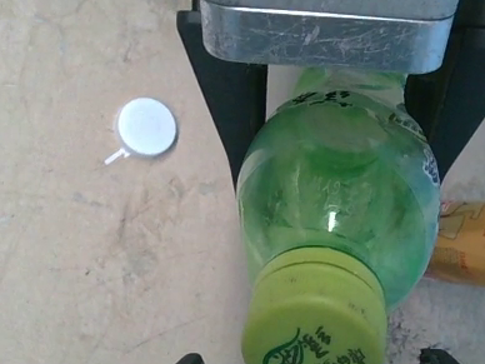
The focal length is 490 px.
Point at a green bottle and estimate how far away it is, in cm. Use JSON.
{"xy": [339, 194], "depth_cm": 11.9}
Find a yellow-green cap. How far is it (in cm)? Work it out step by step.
Location: (314, 332)
Opposite edges: (251, 311), (383, 341)
Size in the image = √((383 − 251)² + (341 − 311)²) = 135 px
Physical size ≈ 2.6 cm
Depth = focal length × physical size ÷ size in the image = 490 × 2.6 ÷ 135 = 9.4 cm
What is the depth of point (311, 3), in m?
0.073
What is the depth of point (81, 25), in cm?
31.7
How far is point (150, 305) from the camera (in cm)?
33.8
